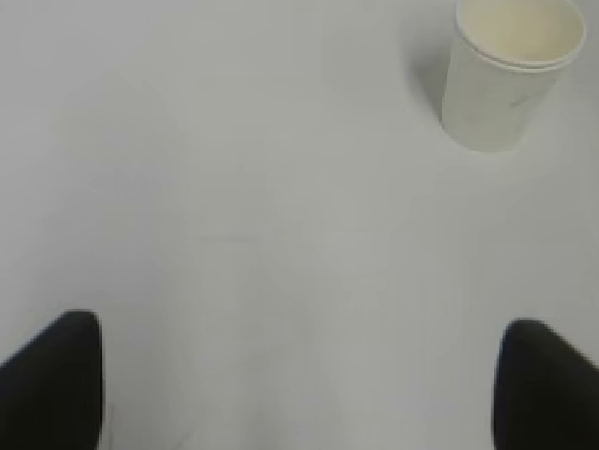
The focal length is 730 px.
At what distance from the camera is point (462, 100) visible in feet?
1.365

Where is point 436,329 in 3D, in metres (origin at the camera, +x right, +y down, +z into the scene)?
(0.069, 0.052, 0.375)

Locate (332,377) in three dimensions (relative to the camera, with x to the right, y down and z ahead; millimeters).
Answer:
(16, 72, 358)

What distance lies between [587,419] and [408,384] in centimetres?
27.2

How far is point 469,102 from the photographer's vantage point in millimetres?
412

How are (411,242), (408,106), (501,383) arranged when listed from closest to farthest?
(501,383), (411,242), (408,106)

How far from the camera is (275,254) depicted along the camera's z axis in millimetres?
396

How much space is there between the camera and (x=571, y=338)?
0.375 meters

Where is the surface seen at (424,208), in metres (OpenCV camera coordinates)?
(0.071, -0.009, 0.418)

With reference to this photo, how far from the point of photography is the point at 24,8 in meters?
0.503

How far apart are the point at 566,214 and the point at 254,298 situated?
18.3 cm

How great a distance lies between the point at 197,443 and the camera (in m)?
0.339

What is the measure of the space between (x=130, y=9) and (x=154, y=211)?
0.178 m

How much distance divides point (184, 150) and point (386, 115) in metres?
0.128

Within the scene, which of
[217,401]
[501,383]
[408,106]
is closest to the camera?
[501,383]

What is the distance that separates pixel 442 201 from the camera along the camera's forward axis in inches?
16.57

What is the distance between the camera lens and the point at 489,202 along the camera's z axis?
0.422m

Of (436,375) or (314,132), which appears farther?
(314,132)

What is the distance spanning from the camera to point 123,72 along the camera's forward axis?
470 millimetres

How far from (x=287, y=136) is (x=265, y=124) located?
0.017 m

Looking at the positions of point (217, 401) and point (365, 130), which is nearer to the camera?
point (217, 401)

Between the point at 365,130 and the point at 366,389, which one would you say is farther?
the point at 365,130

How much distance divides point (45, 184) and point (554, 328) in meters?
0.284
